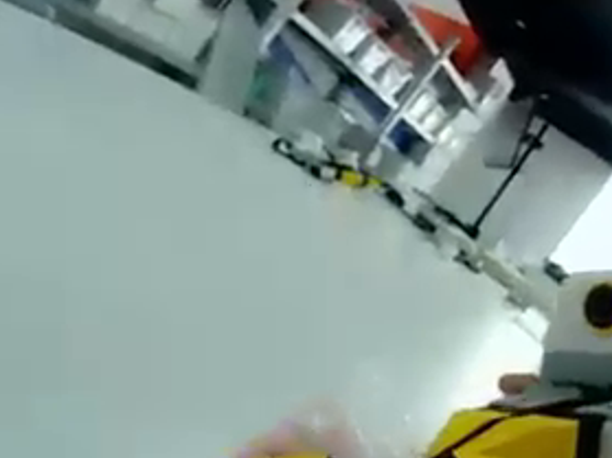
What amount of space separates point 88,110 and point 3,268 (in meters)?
0.384

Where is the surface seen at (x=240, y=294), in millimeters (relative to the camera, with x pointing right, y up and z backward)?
(-56, -54, -383)

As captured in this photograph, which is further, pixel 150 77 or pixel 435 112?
pixel 435 112

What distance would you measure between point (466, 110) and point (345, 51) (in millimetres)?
2454

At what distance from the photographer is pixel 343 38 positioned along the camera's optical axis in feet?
9.615

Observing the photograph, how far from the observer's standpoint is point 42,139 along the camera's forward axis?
1.276 feet

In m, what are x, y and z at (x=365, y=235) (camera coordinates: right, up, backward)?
(0.118, -0.013, -0.928)

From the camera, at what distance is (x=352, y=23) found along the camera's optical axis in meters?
2.888

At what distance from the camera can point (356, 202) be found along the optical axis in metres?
1.246

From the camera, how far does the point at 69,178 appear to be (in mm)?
362

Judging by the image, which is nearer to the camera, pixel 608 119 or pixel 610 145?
pixel 608 119

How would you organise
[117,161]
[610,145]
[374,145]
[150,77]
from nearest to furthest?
[117,161] < [150,77] < [374,145] < [610,145]

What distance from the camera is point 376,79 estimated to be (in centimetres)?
339.2

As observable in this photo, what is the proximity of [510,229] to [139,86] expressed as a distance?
5897mm

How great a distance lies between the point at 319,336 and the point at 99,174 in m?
0.255

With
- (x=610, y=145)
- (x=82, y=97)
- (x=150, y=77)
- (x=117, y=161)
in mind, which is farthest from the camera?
(x=610, y=145)

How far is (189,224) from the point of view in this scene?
0.444m

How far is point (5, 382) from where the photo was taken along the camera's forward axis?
0.164 metres

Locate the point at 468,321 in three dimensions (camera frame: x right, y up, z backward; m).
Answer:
(0.298, -0.171, -0.814)

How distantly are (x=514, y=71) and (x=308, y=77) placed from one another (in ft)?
9.372

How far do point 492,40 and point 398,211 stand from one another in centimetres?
388.8

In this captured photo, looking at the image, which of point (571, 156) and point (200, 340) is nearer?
point (200, 340)

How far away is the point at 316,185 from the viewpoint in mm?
1098
